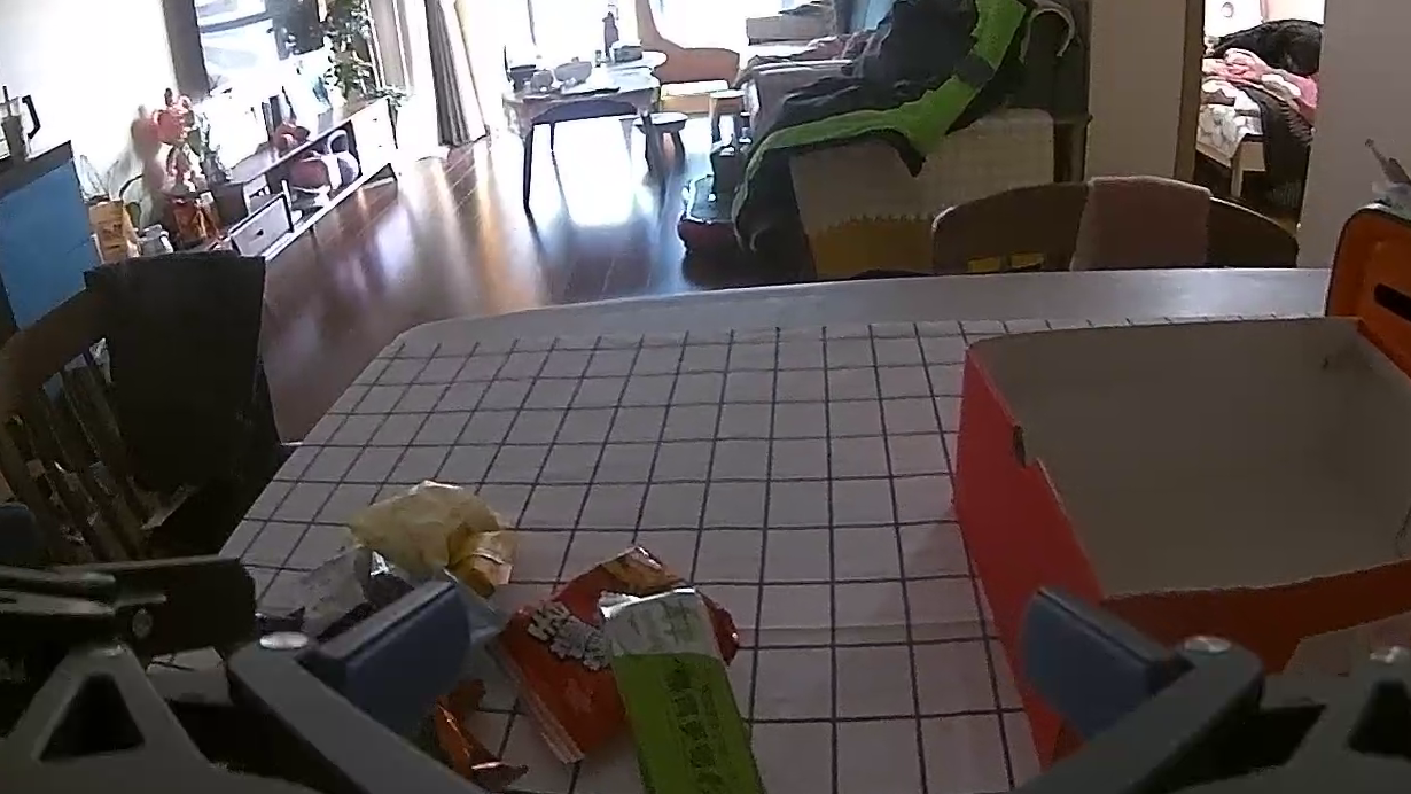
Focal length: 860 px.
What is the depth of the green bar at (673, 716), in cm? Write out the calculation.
True size ~ 4.6 cm
Edge pixels: (630, 728), (736, 701)
Apparent size = sqrt((736 - 630)**2 + (728 - 701)**2) = 109 px
Distance from the camera = focal length * true size / apparent size = 860 * 4.6 / 109 = 36.3 cm
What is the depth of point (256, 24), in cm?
321.2
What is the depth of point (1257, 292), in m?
0.74
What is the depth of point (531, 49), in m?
4.48
